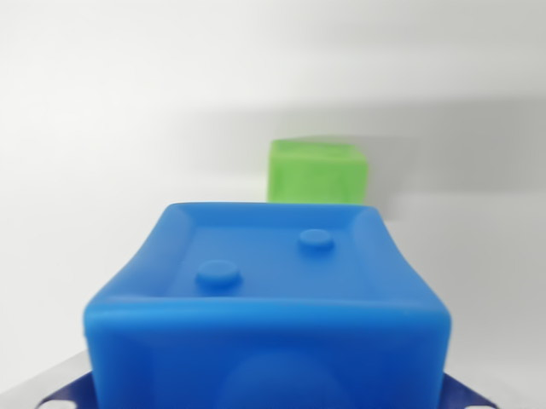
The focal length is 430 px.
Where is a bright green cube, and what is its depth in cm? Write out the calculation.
Pixel: (310, 172)
Edge pixels: (269, 170), (366, 175)
Apparent span = √((366 − 269)² + (175 − 170)²) = 97 px
True span ≈ 5.2 cm
Depth = focal length × true span / apparent span = 430 × 5.2 / 97 = 23.1 cm
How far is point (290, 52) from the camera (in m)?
0.260
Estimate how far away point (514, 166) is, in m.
0.279
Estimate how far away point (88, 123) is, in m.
0.272
